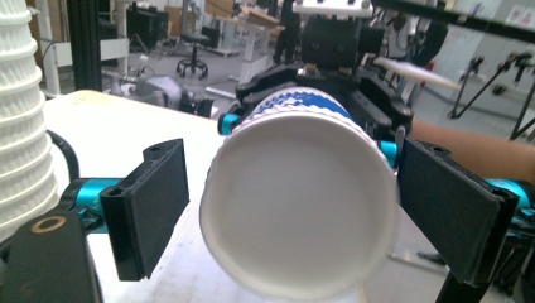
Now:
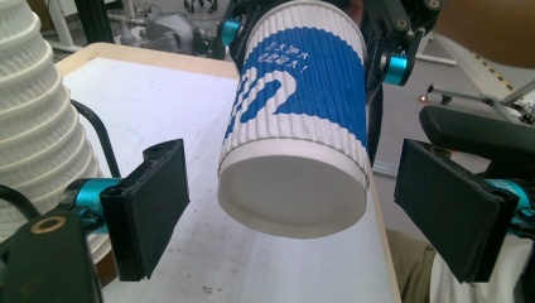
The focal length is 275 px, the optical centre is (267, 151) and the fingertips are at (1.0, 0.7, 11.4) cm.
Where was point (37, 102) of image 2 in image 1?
[10, 121]
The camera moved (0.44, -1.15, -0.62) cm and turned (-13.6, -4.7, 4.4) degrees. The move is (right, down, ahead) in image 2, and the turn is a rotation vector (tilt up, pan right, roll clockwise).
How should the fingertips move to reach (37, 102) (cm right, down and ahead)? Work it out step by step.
Same point in image 1: (10, 121)
Lens distortion: small
Without the rotation = (10, 121) rotated by (13.6, 4.7, -4.4) degrees = (35, 76)
Parallax in y = 76 - 102 = -26 px
Pixels from centre = 76 - 151 = -75 px
Depth = (focal length * move down - pixels from centre * move ahead) / parallax = (275 * (-1.15) - (-75) * (-0.62)) / (-26) = (-316.25 - 46.5) / (-26) = -362.75 / (-26) = 14.0 cm
Right of the camera ~ -11.9 cm
Down from the camera ~ -2.5 cm
Offset = (right, down, depth) - fingertips = (-11.9, -2.5, 14.0) - (1.0, 0.7, 11.4) = (-12.9, -3.2, 2.6) cm
Would closing now pinch that exact spot? no
